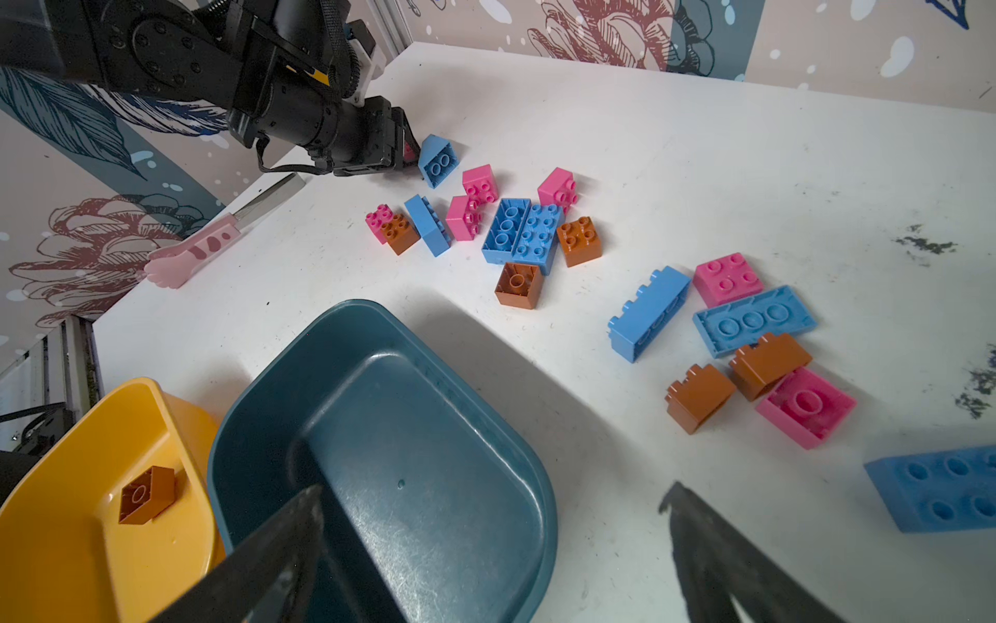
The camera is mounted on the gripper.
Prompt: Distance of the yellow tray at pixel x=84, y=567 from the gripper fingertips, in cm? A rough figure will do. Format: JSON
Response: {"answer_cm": 44}

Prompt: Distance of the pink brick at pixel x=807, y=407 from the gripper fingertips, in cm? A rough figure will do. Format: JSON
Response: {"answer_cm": 22}

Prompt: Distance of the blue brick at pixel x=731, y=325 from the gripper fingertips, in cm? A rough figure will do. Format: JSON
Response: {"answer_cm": 23}

